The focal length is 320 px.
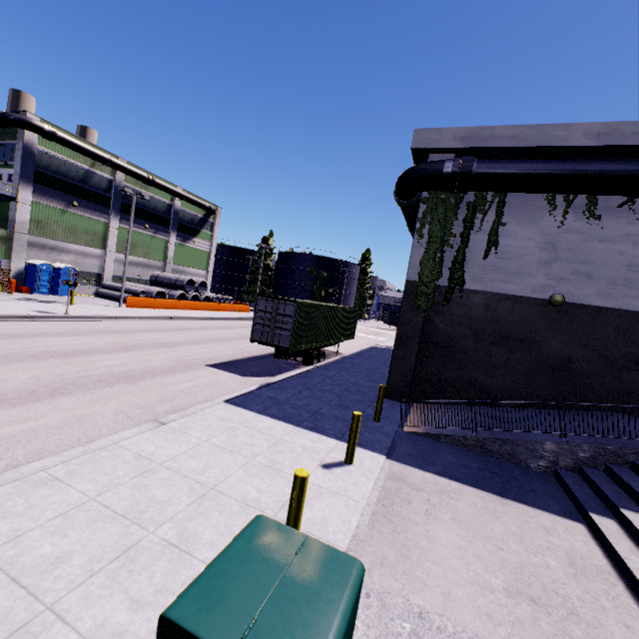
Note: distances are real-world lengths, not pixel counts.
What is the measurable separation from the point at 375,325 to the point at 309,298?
1664 centimetres

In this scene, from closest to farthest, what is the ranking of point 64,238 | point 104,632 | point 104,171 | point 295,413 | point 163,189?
point 104,632, point 295,413, point 64,238, point 104,171, point 163,189

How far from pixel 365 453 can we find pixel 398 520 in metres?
2.30

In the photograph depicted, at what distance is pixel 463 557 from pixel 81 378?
11.6m

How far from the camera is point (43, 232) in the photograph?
29266 mm

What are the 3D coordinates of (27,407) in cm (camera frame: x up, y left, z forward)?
(-220, 728, 796)

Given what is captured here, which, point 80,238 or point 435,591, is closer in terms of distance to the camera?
point 435,591

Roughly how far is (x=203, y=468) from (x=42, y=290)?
3191cm

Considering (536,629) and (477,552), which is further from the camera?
(477,552)

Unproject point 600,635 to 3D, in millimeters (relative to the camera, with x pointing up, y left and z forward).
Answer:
(-4045, -3598, 4090)

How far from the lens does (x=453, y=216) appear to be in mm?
12203

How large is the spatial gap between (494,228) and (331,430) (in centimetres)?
964

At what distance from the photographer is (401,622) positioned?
3.83 meters

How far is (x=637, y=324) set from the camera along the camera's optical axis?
10664 millimetres

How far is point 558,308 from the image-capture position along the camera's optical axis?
37.6 ft

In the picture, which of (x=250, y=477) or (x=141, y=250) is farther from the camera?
(x=141, y=250)

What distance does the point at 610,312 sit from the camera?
35.8 feet

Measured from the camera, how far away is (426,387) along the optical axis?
13.1 meters

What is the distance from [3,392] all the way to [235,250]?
6642cm

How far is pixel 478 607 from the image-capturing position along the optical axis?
4.20 metres

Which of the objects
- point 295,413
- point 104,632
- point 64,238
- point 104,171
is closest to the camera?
point 104,632

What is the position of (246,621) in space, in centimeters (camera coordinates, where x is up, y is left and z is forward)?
(-233, 57, 247)

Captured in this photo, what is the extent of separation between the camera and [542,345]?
11.6 m
